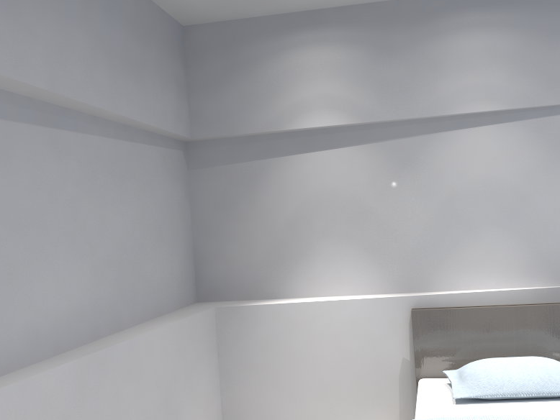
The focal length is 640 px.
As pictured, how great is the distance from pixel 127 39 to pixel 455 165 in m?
2.07

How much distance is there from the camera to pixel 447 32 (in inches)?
154

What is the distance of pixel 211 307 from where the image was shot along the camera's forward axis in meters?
4.04

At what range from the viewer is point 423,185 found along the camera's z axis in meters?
4.01

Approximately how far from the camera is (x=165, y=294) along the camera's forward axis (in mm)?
3883

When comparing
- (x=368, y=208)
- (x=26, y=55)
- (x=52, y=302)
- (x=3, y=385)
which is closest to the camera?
(x=3, y=385)

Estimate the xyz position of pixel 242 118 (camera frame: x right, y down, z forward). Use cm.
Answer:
(-24, -60, 419)

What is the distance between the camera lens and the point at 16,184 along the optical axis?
8.52 ft

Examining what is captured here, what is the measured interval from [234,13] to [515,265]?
7.76 feet

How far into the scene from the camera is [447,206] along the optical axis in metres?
3.97

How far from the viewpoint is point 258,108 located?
4168 millimetres

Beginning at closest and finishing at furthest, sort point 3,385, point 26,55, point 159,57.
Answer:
point 3,385 < point 26,55 < point 159,57

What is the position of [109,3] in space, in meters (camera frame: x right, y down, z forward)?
(-0.85, -1.03, 3.23)

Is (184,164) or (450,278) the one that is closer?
(450,278)

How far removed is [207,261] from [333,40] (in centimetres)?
168

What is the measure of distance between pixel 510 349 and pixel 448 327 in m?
0.37

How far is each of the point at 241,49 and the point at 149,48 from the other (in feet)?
2.36

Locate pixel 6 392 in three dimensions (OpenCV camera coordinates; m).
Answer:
(-0.95, 0.64, 2.26)

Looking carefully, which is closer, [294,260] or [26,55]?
[26,55]

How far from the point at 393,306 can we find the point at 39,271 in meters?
2.11

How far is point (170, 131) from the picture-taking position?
3912 mm

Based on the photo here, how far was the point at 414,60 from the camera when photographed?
3.96 m
